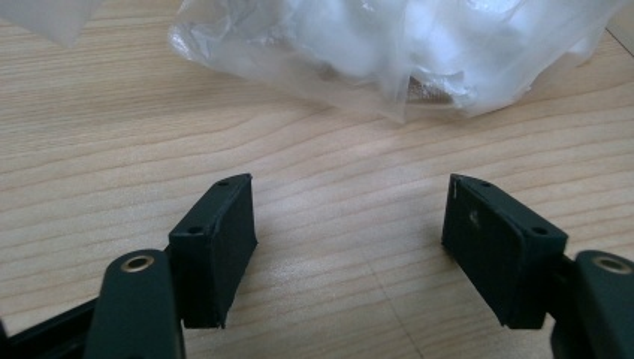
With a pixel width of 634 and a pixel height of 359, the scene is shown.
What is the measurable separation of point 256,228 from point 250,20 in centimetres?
7.3

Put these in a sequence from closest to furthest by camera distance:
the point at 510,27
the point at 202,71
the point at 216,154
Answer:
1. the point at 510,27
2. the point at 216,154
3. the point at 202,71

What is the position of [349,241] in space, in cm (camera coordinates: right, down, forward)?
(1.1, 2.0, 10.7)

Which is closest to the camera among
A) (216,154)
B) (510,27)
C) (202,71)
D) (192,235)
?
(192,235)

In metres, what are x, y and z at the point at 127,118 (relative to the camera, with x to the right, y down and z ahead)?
(-0.078, -0.025, 0.133)

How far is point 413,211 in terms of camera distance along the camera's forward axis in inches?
4.45

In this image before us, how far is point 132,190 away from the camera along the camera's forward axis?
11.6cm

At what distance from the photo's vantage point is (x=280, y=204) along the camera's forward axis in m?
0.114

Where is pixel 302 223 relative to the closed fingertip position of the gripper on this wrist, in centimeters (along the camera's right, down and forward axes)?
(-1.5, 0.7, -0.3)

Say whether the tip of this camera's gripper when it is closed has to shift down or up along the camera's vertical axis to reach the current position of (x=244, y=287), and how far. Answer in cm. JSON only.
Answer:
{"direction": "down", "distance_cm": 2.6}

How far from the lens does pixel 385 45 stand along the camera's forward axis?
0.365 feet

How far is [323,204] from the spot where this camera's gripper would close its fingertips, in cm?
0.7

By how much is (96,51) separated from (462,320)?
18.9 cm

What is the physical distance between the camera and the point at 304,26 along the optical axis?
0.366 feet

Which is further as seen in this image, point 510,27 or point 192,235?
point 510,27

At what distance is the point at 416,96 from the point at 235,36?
0.229 feet

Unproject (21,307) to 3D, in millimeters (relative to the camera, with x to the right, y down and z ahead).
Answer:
(-89, 38, 97)

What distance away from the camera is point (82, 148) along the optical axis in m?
0.125

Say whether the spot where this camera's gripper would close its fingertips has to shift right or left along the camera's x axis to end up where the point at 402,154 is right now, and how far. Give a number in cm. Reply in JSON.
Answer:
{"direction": "right", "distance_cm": 2.3}

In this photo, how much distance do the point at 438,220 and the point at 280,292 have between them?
0.191ft

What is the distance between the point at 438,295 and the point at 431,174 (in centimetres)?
4.3

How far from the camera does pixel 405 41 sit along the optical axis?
0.108m

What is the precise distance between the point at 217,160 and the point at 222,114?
2.3cm

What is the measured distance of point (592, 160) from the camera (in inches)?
4.86

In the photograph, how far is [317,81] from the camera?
12.7 cm

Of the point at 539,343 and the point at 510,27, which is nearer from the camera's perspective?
the point at 539,343
